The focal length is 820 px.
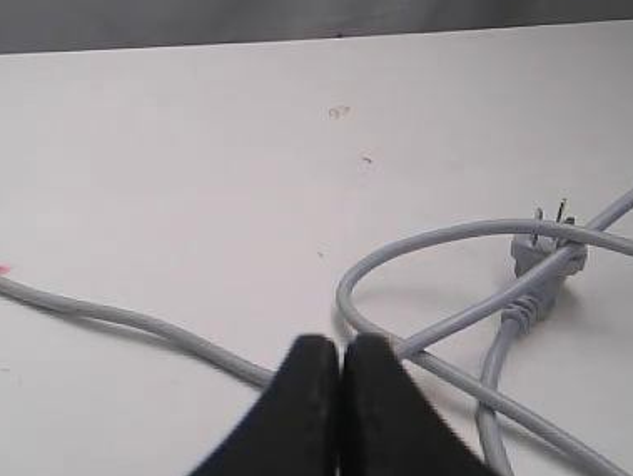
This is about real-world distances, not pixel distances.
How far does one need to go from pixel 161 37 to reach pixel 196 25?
0.041 m

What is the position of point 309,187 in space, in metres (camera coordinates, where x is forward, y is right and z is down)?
(0.486, -0.004, -0.030)

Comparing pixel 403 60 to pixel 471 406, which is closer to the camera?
pixel 471 406

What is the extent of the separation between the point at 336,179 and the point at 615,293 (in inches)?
6.80

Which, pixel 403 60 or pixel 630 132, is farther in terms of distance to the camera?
pixel 403 60

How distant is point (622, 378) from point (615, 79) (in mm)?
304

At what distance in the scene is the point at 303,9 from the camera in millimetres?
896

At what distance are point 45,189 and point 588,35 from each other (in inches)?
17.07

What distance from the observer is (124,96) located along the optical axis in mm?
592

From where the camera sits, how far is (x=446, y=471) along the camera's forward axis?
0.261 feet

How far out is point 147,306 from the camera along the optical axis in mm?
404

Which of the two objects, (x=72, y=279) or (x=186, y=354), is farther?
(x=72, y=279)

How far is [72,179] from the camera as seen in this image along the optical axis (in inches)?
19.71

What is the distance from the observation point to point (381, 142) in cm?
52.7

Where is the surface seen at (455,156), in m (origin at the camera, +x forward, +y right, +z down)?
(0.511, 0.087, -0.051)

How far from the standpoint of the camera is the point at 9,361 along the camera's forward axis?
377mm

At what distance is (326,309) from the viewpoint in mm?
397

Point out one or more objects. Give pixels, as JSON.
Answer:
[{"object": "cord", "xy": [131, 316]}]
